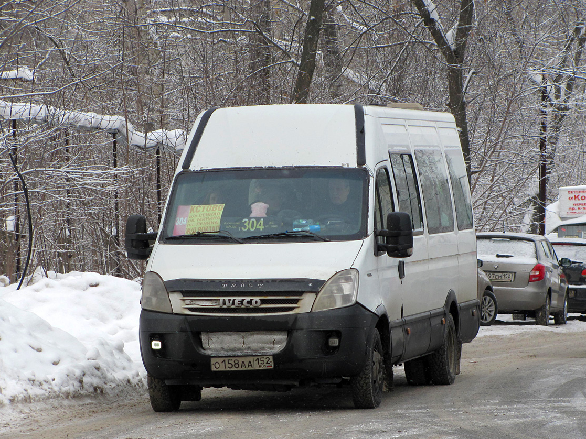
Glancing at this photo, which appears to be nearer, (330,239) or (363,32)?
(330,239)

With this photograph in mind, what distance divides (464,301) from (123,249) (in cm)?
1630

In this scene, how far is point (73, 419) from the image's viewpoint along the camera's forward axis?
14.9 meters

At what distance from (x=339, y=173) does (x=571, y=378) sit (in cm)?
501

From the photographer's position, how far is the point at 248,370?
14452 mm

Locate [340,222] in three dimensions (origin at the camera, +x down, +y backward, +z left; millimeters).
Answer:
(27, -15438, -374)

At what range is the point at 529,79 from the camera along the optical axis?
51111 mm

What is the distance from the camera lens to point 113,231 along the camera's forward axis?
3671 centimetres

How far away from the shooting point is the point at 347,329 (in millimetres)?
14415

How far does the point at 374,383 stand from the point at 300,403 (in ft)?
4.79

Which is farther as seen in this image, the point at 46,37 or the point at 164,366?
the point at 46,37

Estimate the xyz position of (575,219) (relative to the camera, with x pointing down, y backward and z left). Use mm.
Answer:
(-8, -56521, -8200)

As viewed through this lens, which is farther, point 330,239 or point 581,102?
point 581,102

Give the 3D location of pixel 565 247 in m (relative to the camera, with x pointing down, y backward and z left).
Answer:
(0.62, -43.36, -6.07)

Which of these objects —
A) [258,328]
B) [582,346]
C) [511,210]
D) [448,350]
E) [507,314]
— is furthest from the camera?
[511,210]

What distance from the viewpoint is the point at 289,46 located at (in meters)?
39.8

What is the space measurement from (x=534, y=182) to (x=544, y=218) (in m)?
8.20

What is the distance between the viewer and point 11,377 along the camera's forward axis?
15.3 metres

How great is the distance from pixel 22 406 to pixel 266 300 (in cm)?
212

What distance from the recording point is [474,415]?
14.8m

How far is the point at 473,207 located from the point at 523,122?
2.74 meters

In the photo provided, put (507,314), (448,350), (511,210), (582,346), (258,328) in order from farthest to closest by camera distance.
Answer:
(511,210) → (507,314) → (582,346) → (448,350) → (258,328)

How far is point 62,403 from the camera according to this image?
1563 cm
